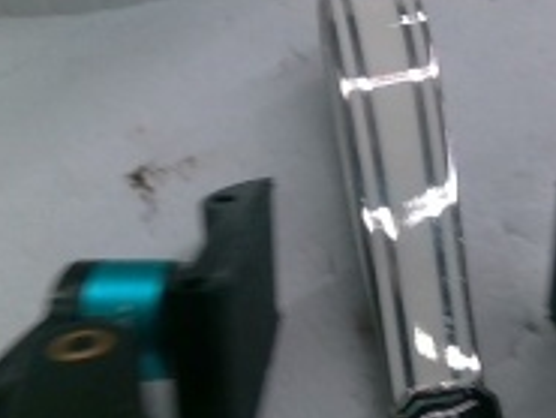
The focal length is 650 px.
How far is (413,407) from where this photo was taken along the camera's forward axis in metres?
0.097

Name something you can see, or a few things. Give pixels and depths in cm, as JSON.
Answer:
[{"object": "chrome strap", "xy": [404, 227], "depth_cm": 10.5}]

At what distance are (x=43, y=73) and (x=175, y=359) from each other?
8.5 cm

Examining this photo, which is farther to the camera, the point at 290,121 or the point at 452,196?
the point at 290,121

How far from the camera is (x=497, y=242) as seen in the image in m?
0.113

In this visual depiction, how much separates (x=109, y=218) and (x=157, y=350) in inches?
1.93

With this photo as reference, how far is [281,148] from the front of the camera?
12.6cm

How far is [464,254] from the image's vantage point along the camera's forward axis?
10.6 centimetres

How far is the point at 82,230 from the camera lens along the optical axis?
4.76 inches

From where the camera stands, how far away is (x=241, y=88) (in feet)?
0.439

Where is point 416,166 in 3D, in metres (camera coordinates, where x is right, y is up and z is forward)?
(0.023, 0.007, 0.107)

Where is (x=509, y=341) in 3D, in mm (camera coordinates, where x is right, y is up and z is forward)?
(39, -22, 104)

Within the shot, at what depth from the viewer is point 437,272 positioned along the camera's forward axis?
103 millimetres

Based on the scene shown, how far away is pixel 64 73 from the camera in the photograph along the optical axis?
13.9 cm

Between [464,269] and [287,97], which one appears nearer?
[464,269]

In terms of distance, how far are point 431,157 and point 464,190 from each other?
0.016 metres

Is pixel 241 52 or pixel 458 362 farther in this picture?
pixel 241 52

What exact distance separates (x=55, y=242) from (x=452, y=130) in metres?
0.076
